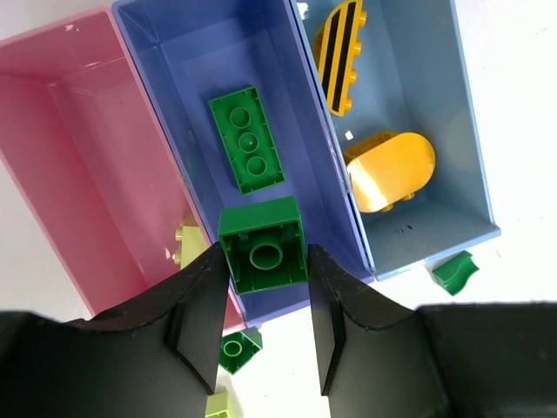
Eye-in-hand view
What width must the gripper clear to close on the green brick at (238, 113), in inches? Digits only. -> 1.2
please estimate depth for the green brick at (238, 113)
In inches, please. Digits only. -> 8.5
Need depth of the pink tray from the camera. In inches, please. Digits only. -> 8.7
